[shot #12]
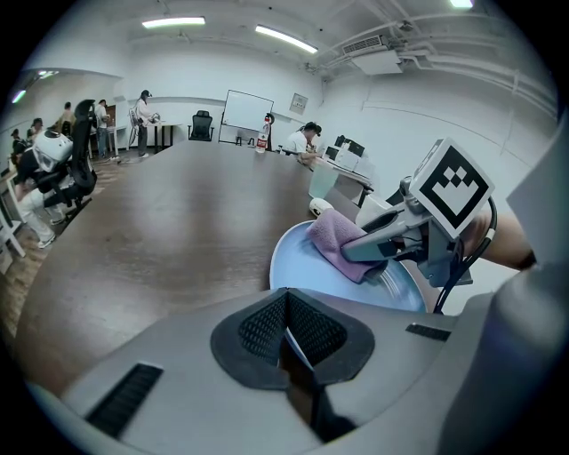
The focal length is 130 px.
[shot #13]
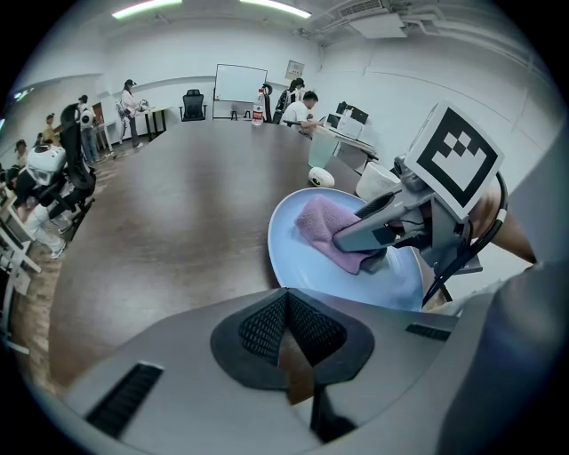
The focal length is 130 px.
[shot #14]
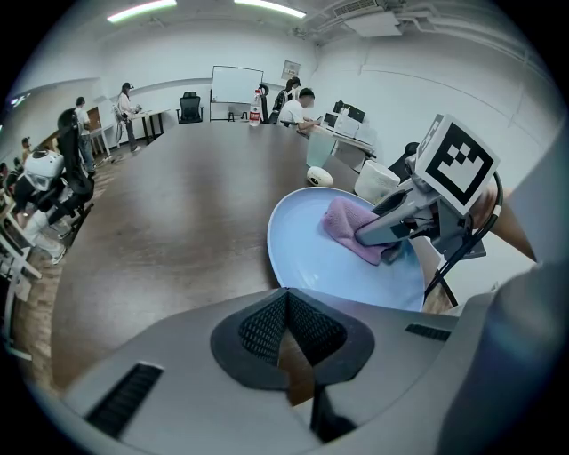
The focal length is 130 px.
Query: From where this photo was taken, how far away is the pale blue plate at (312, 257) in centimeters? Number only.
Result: 17.3
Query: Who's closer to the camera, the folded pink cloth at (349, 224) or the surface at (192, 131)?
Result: folded pink cloth at (349, 224)
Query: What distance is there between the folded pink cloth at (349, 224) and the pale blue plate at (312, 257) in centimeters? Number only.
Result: 7.6
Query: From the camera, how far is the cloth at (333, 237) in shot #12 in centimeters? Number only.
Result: 18.9
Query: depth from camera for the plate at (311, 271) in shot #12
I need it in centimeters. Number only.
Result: 18.0
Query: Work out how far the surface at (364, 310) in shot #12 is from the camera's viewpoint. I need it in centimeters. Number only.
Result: 6.4
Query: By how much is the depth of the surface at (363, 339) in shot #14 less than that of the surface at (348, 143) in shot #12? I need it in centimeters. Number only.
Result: 167.0
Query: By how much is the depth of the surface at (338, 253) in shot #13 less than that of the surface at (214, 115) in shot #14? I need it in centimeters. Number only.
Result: 242.1
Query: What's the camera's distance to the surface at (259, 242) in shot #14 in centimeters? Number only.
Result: 18.3
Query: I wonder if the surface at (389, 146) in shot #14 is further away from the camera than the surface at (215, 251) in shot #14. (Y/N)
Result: Y
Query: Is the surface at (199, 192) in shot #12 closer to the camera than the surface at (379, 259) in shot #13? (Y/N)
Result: N
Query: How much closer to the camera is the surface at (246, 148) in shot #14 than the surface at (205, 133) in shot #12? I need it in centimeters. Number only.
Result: 234.1
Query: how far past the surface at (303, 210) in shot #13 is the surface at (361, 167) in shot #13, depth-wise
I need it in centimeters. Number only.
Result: 204.1
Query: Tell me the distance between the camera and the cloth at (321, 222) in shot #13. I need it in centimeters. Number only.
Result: 17.1
